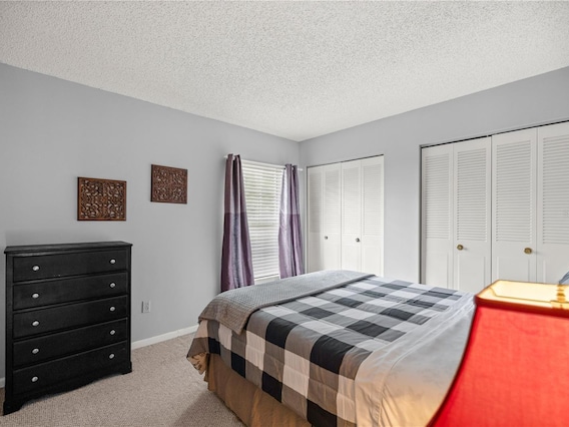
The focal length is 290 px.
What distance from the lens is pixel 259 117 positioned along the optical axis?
3.80 metres

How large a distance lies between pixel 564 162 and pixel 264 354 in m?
3.10

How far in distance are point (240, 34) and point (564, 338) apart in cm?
235

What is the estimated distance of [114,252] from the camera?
255cm

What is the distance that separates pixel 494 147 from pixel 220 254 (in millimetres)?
3373

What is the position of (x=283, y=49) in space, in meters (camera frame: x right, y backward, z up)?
(-0.01, -2.29, 1.29)

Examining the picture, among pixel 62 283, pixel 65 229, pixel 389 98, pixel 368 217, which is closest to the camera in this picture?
pixel 62 283

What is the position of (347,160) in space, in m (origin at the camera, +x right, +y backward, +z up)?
(0.93, -4.36, 0.79)

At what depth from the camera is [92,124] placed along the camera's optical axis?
9.45ft

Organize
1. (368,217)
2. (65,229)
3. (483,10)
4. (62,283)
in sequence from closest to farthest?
1. (483,10)
2. (62,283)
3. (65,229)
4. (368,217)

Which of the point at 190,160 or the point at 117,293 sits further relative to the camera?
the point at 190,160

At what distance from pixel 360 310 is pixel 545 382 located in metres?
1.63

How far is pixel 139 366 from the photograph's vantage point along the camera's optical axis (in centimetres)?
271

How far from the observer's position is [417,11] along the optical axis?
1.89 m

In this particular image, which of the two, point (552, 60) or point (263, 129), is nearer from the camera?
point (552, 60)

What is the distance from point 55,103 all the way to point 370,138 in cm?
360

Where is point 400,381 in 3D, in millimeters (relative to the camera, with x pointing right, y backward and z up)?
(465, -1177, -676)

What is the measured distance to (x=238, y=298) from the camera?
2.15 meters

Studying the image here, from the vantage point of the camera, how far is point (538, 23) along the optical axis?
80.0 inches

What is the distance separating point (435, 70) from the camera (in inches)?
104

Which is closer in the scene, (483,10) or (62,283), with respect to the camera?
(483,10)

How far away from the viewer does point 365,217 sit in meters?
4.14

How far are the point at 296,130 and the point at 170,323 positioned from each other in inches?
123
